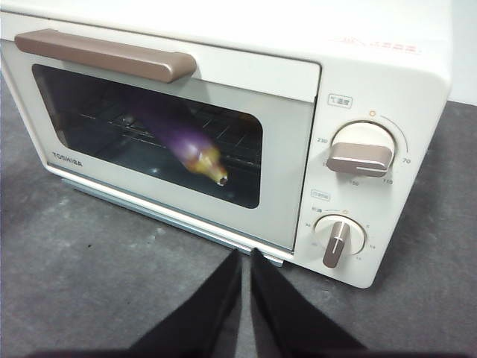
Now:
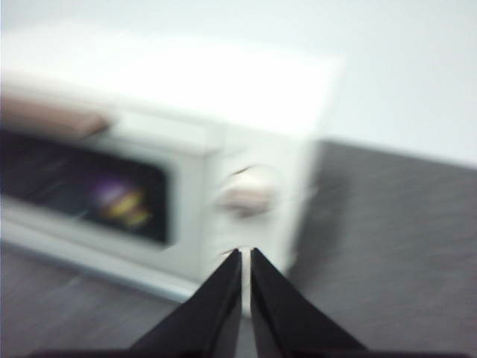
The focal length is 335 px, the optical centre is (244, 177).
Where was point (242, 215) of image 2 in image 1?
[349, 177]
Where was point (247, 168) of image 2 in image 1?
[358, 119]
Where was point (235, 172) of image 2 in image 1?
[342, 124]
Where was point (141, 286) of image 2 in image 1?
[221, 244]
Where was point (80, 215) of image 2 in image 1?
[161, 169]
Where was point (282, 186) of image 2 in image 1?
[408, 141]
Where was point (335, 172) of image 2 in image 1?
hidden
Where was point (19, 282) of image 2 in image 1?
[103, 232]
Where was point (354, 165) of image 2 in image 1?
[451, 123]
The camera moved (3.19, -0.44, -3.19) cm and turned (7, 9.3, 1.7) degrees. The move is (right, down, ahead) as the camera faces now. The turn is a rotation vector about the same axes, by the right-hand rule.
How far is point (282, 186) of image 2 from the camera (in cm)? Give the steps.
Same point in image 1: (408, 141)
Lens distortion: small
Corrected for the turn = (408, 141) rotated by (-7, -9.3, -1.7) degrees = (344, 179)
Shift in x = 344 - 282 = 62 px
Pixels from centre = 344 - 244 = 100 px
Depth = (focal length * move right - pixels from centre * move ahead) / shift = (335 * 3.19 - 100 * (-3.19)) / 62 = (1068.65 - (-319)) / 62 = 1387.65 / 62 = 22.4 cm
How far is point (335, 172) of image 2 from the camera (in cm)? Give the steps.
Same point in image 1: hidden, so can't triangulate
Estimated depth ≈ 58.3 cm
